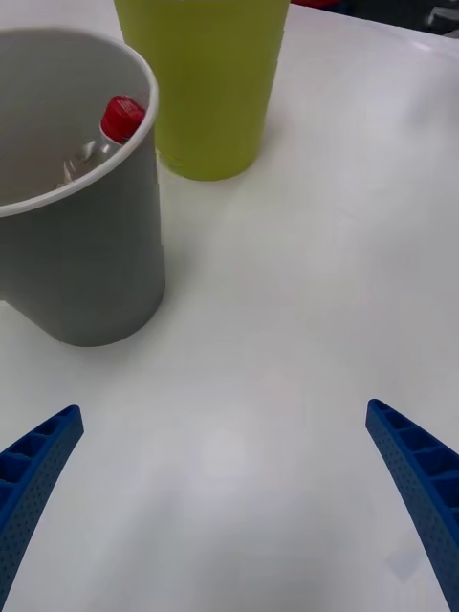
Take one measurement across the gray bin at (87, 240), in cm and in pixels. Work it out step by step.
Actual size ~ 28.1 cm
Edges: (82, 32), (82, 346)
Size in pixels = 346 - 32 = 314 px
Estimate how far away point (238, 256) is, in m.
0.466
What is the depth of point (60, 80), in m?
0.324
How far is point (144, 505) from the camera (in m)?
0.333
